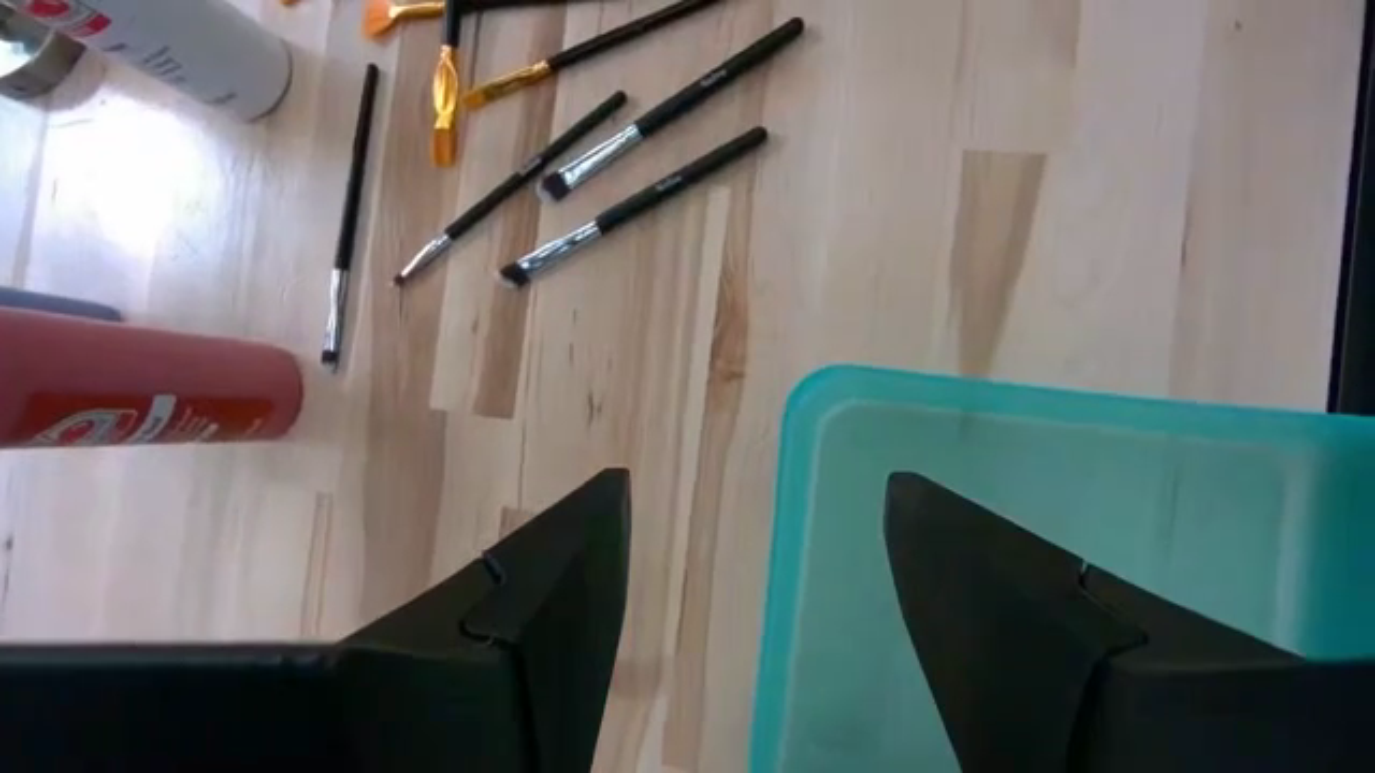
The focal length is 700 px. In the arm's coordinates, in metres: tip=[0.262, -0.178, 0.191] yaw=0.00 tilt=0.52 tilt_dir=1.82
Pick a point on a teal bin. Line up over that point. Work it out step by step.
Teal bin: pixel (1210, 497)
Going straight down, the gripper lands at: (781, 504)
Error right in the image ≈ 0.159 m
Error up in the image ≈ 0.002 m
Image right, in the arm's axes = (cos(yaw), sin(yaw)) = (cos(0.00), sin(0.00)) = (1.000, 0.000)
Image up, in the arm's axes = (-sin(yaw), cos(yaw)) = (0.000, 1.000)
Move = error right * image right + error up * image up = 0.159 * (1.000, 0.000) + 0.002 * (0.000, 1.000) = (0.159, 0.002) m
Target = tip + move = (0.262, -0.178) + (0.159, 0.002) = (0.421, -0.176) m
Length of the move = sqrt(0.159^2 + 0.002^2) = 0.159 m
Lined up to begin with (within 0.02 m)? 0.159 >= 0.02, so no
